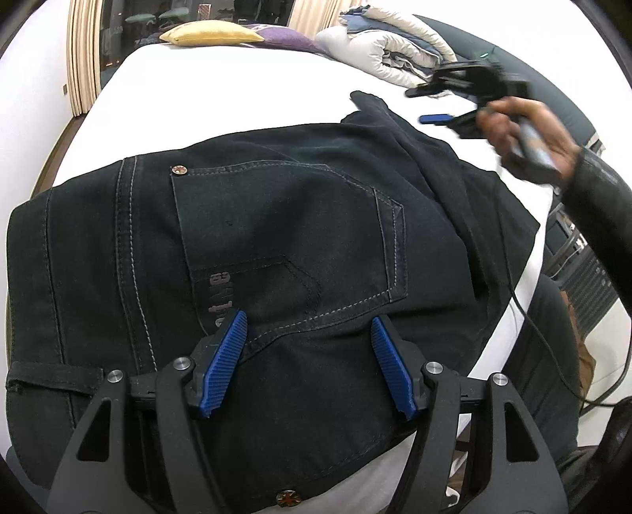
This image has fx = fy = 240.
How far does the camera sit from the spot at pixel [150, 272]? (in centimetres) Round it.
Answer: The depth is 10 centimetres.
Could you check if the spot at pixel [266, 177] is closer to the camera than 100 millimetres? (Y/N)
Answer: N
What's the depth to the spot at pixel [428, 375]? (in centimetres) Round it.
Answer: The spot at pixel [428, 375] sits about 7 centimetres away.
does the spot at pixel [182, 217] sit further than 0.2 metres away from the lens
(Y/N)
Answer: N
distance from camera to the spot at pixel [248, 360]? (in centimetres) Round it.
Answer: The depth is 10 centimetres.
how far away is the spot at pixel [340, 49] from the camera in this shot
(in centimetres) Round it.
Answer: Approximately 94 centimetres.
